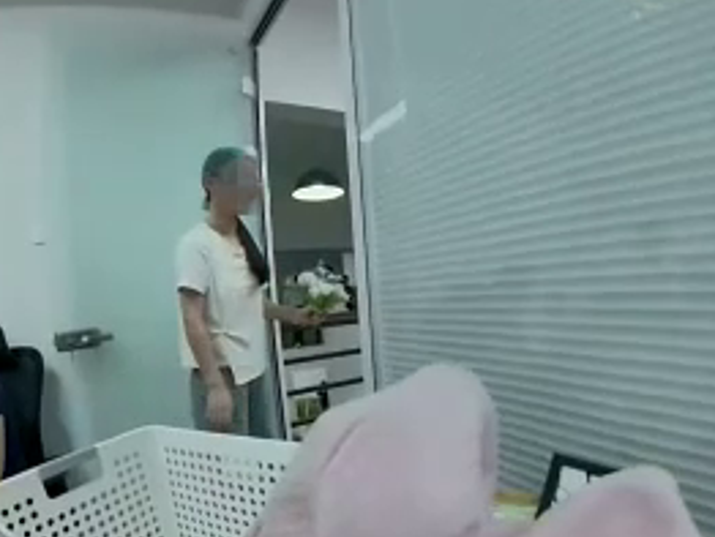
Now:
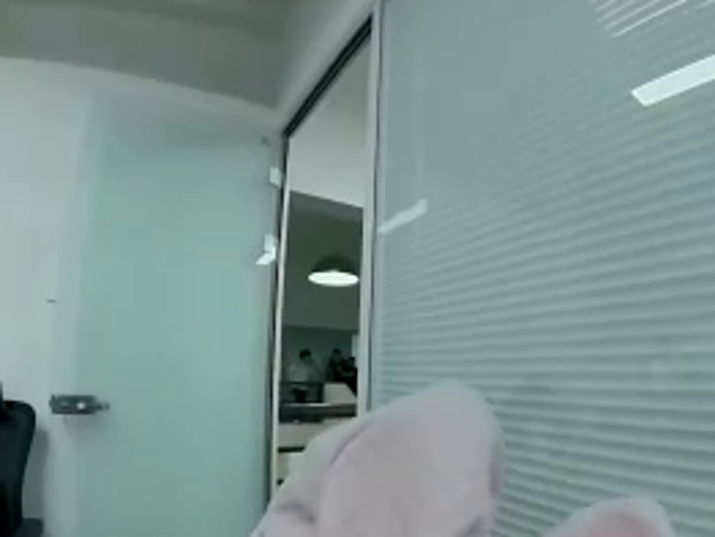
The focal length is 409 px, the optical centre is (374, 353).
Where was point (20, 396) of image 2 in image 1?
[24, 342]
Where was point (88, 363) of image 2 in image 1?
[85, 298]
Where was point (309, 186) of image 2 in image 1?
[285, 94]
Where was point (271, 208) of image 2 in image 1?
[247, 120]
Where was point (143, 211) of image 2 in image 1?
[118, 139]
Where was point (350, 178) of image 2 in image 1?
[328, 80]
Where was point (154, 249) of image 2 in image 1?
[134, 176]
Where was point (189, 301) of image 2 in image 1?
[177, 223]
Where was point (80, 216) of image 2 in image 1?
[55, 154]
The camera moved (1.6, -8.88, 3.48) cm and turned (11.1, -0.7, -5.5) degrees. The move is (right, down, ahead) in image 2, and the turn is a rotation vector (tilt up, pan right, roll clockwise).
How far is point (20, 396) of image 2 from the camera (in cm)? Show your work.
In image 1: (24, 342)
Lens distortion: too large to triangulate
Estimated depth ~ 135.3 cm
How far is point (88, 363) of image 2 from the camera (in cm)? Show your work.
In image 1: (85, 298)
Lens distortion: too large to triangulate
Estimated depth ~ 149.7 cm
